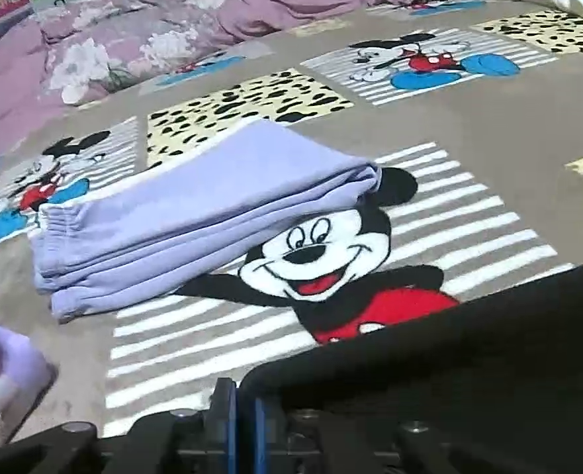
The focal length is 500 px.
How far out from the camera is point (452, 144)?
0.45m

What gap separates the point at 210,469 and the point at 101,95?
1.23m

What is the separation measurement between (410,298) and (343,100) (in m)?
0.40

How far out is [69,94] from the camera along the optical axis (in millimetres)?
1129

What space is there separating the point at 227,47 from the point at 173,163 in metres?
0.82

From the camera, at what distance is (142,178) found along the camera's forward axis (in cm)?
46.2

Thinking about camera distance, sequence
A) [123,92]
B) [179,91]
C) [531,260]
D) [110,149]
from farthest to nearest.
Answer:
[123,92] > [179,91] > [110,149] > [531,260]

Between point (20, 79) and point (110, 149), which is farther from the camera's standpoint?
point (20, 79)

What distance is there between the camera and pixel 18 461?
72 millimetres

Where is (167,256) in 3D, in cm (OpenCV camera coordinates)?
(-9.3, 1.4, 36.4)

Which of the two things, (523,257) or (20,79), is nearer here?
(523,257)

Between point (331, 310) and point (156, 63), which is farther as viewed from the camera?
point (156, 63)

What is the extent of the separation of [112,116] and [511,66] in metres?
0.72

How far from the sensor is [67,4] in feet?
4.29

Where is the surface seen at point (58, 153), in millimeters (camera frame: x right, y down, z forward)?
(-416, -157, 810)

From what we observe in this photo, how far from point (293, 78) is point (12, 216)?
0.49 m

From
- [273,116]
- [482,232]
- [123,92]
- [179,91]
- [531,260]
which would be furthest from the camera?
[123,92]

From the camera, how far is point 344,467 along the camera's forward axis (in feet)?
0.25

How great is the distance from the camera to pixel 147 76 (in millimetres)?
1177

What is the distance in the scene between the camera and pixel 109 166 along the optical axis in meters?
0.65

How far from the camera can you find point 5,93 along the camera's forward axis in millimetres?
1187

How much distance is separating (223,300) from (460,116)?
33.3 centimetres

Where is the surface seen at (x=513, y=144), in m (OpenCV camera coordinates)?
(0.211, -0.089, 0.426)
